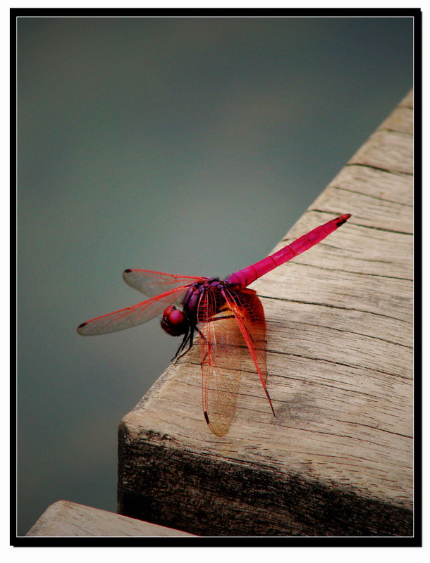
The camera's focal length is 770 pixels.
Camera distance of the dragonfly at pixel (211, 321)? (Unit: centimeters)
about 15.5 centimeters

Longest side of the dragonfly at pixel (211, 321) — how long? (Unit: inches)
about 2.4 inches

